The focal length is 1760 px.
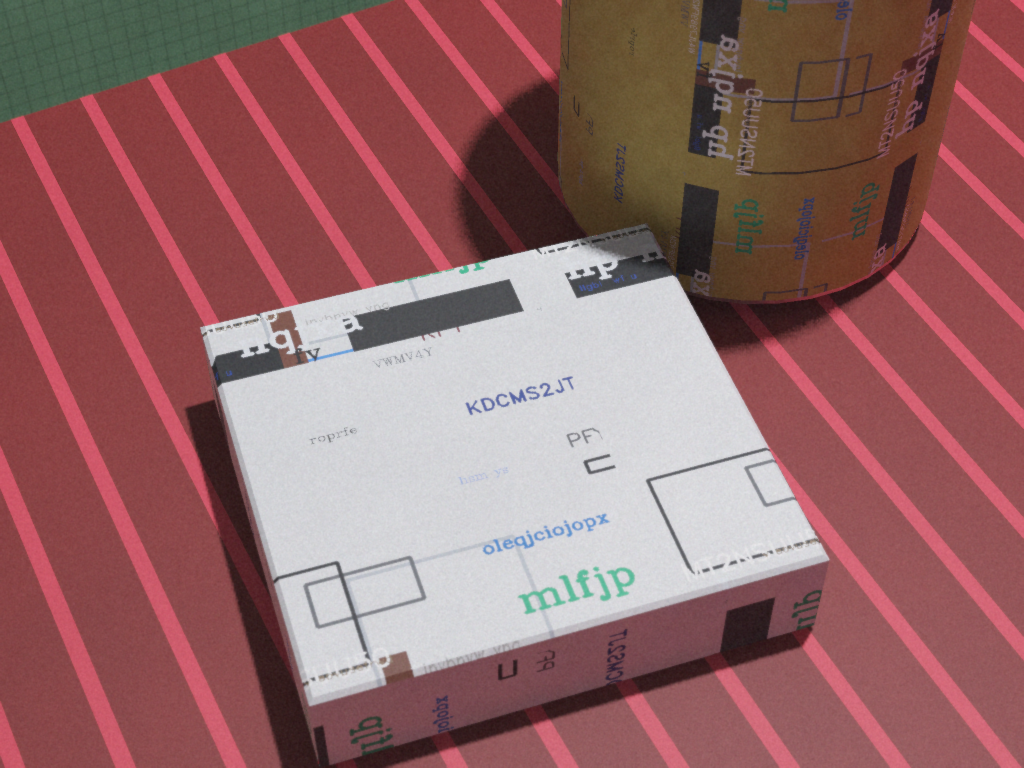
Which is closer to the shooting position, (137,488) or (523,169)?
(137,488)

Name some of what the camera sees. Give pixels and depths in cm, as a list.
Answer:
- box (503, 489): 28.2 cm

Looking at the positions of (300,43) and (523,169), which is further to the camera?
(300,43)

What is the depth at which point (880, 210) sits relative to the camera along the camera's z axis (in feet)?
1.055

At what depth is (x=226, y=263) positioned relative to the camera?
1.127 feet

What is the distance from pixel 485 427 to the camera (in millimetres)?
291

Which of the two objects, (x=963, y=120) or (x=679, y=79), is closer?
(x=679, y=79)

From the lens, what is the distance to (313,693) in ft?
0.845

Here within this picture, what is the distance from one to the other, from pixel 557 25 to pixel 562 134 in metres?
0.061

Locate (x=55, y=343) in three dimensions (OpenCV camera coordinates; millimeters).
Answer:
(-85, -8, 330)

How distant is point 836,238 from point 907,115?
0.027 meters

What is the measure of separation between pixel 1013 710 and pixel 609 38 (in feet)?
0.425

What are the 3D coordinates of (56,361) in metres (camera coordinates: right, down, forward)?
(-0.085, -0.004, 0.327)

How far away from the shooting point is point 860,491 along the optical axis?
0.307 m

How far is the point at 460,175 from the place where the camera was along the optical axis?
0.360 m

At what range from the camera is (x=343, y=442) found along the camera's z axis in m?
0.288

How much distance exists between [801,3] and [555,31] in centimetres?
11.9

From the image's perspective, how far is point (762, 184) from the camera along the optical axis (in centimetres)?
30.8
